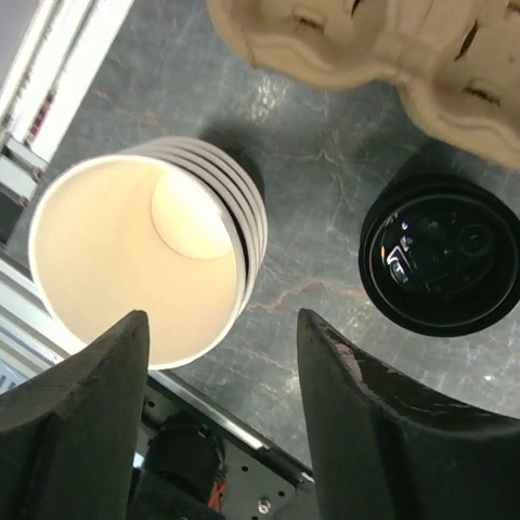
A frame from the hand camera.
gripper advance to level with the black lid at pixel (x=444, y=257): 0.096 m.
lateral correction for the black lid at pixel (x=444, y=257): Right.
